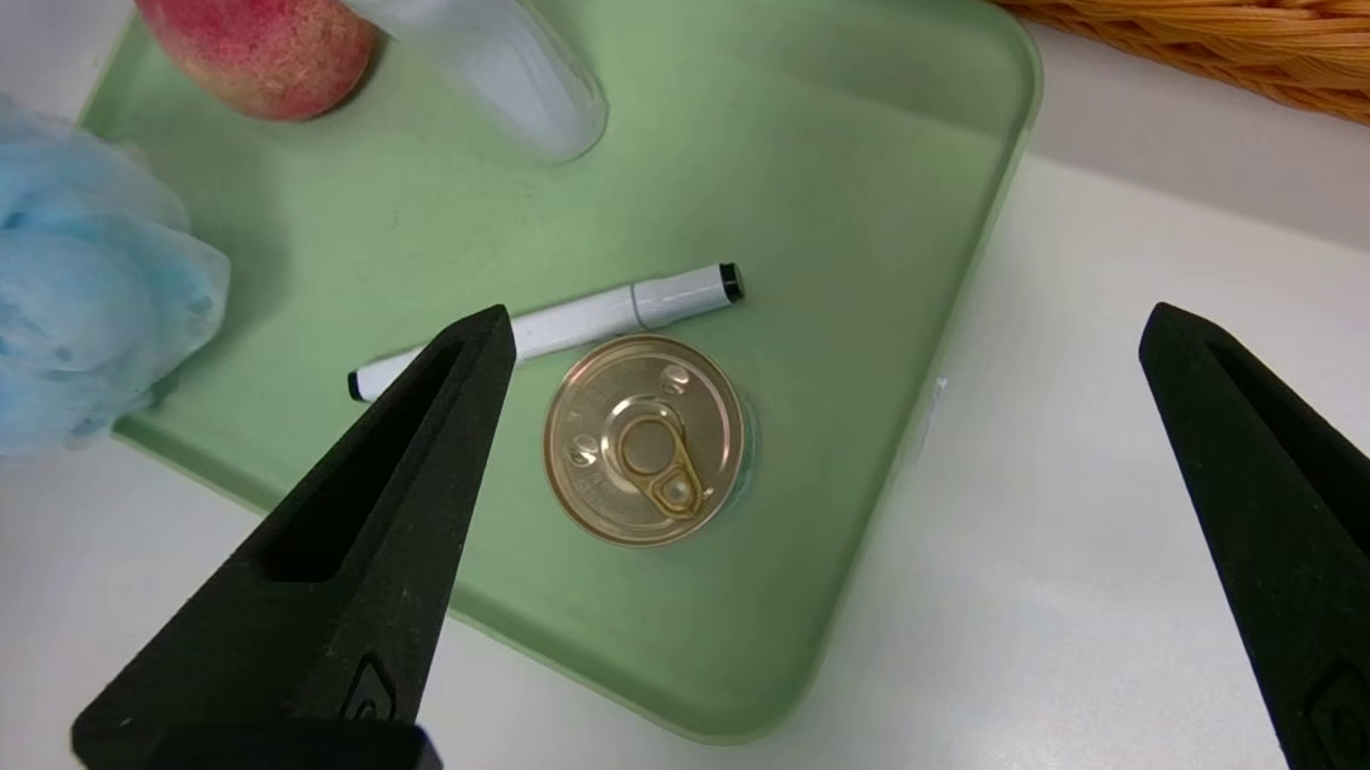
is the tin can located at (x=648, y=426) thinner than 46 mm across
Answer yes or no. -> no
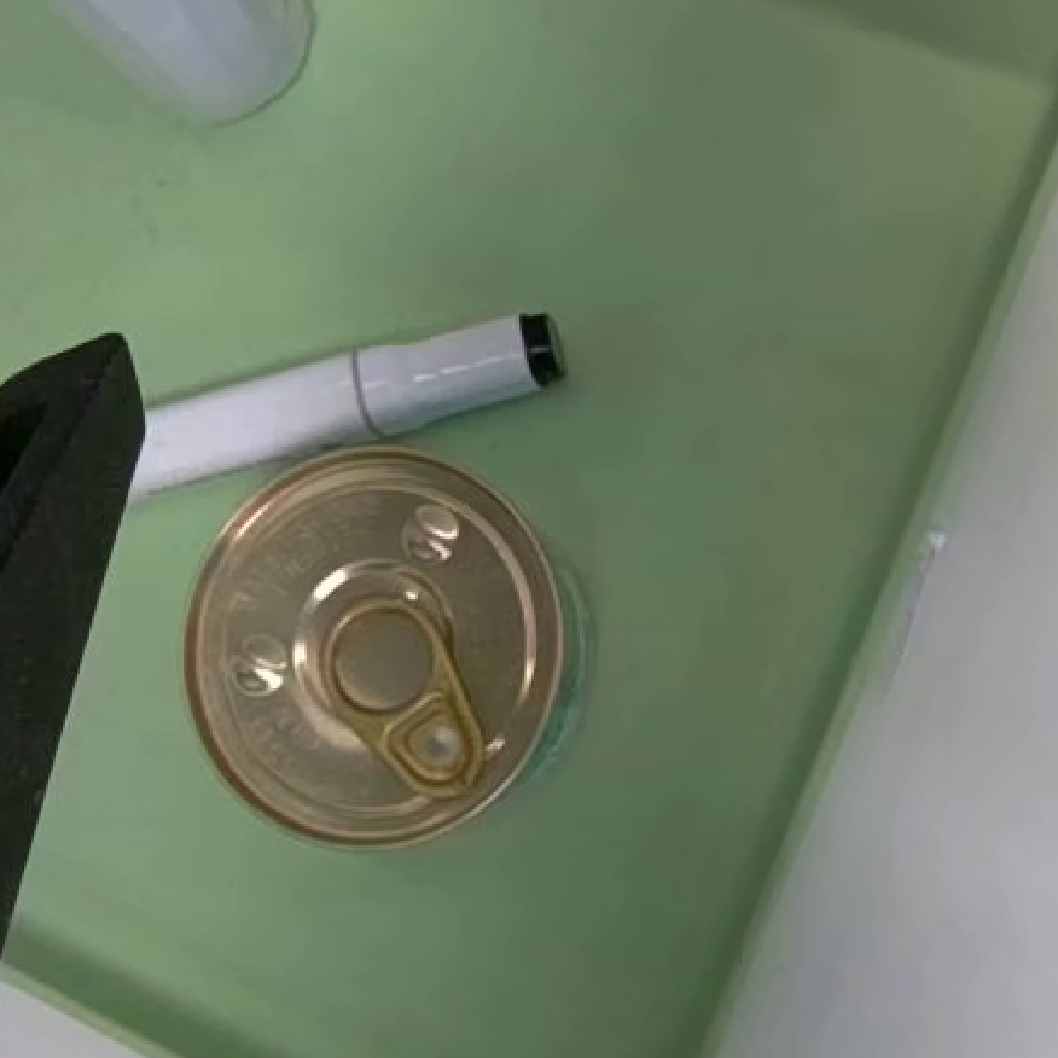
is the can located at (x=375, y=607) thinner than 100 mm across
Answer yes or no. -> yes
